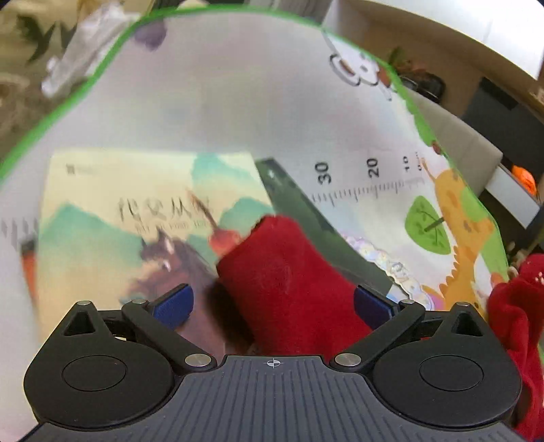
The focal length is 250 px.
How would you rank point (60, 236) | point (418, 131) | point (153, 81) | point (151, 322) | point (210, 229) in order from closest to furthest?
point (151, 322), point (60, 236), point (210, 229), point (153, 81), point (418, 131)

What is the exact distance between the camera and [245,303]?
14.5cm

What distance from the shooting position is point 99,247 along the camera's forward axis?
139mm

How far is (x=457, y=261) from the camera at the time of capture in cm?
39.5

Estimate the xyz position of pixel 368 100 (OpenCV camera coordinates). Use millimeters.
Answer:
(162, -212, 373)

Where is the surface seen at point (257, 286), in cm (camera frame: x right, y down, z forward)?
(-0.9, 3.5, 14.3)

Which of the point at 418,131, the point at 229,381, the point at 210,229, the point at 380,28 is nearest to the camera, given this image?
the point at 229,381

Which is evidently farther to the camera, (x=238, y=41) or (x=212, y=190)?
(x=238, y=41)

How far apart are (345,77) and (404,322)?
1.248ft

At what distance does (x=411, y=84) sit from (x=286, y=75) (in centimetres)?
145.0

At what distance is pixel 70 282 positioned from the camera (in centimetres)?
11.5

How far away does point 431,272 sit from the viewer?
0.326 m

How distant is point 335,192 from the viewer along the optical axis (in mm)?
335

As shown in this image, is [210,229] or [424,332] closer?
[424,332]

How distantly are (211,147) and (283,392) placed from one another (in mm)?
250

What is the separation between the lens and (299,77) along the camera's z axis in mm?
299

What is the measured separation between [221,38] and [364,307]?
32.3cm

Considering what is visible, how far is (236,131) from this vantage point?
0.897ft

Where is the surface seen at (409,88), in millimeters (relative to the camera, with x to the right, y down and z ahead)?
(849, -850, 1246)

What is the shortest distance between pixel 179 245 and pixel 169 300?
0.239 feet

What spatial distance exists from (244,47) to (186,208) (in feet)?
0.731

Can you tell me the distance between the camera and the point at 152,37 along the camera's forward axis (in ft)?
0.734

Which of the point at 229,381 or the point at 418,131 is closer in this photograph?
the point at 229,381
